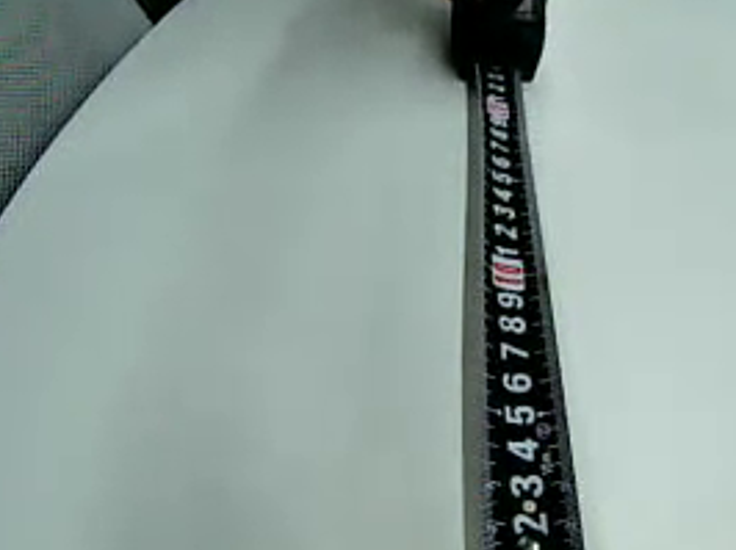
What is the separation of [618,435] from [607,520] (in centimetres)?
2.5

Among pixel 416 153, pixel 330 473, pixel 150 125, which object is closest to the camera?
pixel 330 473

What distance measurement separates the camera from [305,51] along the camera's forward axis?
1.051 feet

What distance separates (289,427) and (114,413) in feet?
0.197

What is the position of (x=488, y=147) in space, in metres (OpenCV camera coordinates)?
(0.044, -0.048, 0.215)

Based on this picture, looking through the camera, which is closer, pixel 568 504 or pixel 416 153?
pixel 568 504

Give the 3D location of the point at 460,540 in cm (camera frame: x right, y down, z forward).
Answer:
(2.0, 6.4, 13.1)

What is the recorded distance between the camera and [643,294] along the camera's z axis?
17.1 cm

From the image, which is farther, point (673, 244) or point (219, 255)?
point (219, 255)

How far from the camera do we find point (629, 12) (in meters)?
0.320

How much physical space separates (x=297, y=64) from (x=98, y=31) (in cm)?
19.6

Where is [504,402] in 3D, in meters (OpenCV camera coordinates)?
(0.034, 0.032, 0.141)

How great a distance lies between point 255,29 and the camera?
0.359 metres

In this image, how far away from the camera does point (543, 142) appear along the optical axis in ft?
0.753

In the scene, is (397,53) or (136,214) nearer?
(136,214)

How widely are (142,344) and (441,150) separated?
13.5 centimetres

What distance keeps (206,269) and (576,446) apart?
13.7cm

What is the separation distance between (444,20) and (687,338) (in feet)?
0.822

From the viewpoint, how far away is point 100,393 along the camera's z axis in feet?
0.576

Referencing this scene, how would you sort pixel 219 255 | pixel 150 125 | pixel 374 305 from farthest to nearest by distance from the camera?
pixel 150 125, pixel 219 255, pixel 374 305

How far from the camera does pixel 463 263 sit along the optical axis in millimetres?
190

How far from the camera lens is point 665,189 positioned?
20.3 cm

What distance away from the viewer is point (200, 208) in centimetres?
22.9
